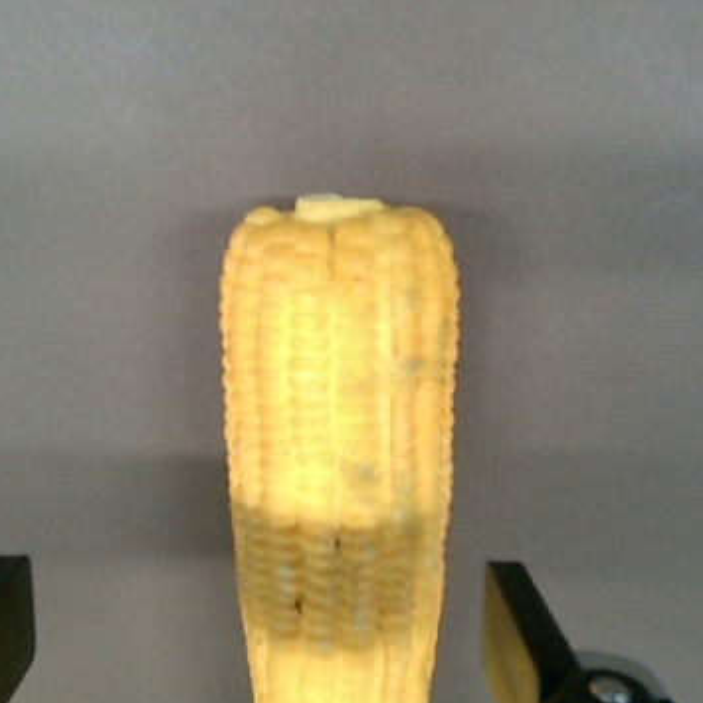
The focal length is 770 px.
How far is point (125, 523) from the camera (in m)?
0.211
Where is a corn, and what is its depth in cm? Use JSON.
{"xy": [339, 286], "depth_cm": 14.8}
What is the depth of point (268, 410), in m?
0.157
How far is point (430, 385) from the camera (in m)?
0.158
